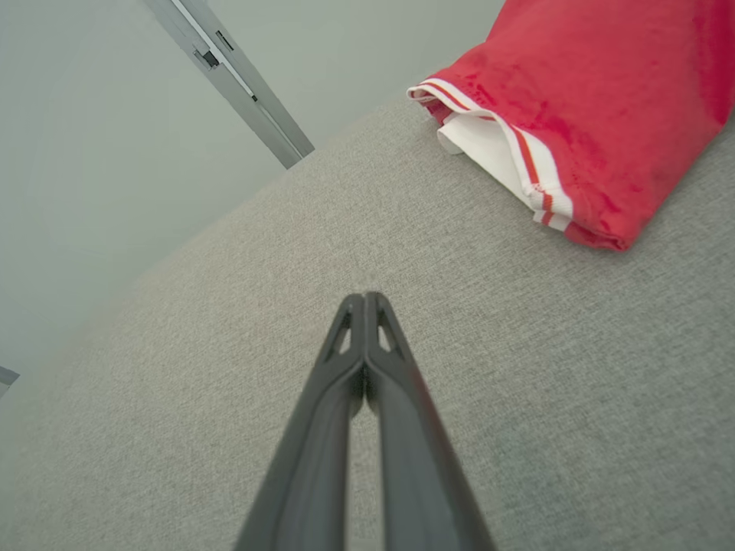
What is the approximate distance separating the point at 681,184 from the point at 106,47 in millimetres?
773

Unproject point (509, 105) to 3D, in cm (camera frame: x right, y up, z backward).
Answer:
(7.5, 9.0, -20.3)

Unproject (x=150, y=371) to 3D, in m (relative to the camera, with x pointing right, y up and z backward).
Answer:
(-0.173, -0.077, -0.294)

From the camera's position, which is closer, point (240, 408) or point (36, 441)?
point (240, 408)

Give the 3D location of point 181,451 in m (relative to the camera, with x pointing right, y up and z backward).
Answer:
(-0.114, -0.107, -0.225)

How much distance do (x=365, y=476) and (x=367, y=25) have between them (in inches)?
27.54

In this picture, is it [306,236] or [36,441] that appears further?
[36,441]

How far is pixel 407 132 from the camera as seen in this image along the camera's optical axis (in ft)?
1.025

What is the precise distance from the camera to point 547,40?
200 millimetres

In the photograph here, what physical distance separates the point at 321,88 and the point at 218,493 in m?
0.675

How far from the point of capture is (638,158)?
0.509 feet

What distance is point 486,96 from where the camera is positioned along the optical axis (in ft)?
0.714

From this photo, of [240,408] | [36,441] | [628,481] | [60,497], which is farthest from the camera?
[36,441]

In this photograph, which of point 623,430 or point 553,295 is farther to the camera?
point 553,295

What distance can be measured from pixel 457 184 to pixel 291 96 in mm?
564

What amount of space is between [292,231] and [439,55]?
0.553m

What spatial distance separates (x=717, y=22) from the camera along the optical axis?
16.2 centimetres

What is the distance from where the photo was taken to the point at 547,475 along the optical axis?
13.3cm

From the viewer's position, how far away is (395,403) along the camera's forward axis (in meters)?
0.072

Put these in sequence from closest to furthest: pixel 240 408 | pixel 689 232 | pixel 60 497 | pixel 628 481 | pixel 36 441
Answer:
pixel 628 481
pixel 689 232
pixel 240 408
pixel 60 497
pixel 36 441

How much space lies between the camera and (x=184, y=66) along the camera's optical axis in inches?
24.44

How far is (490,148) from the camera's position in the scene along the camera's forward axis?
21.9 cm

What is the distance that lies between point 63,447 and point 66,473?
0.115 ft
